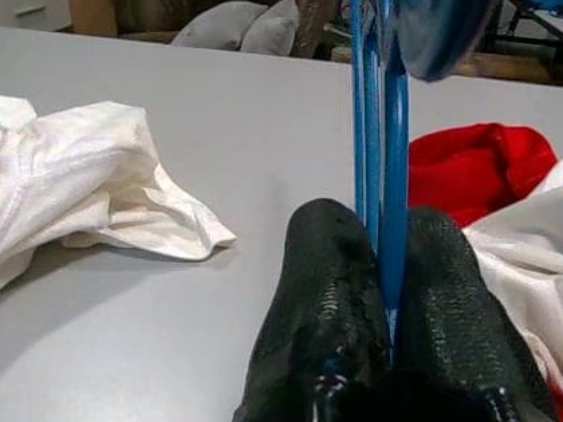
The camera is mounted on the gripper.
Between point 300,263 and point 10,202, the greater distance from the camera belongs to point 10,202.
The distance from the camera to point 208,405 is 25.3 centimetres.
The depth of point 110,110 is 37.5 centimetres.
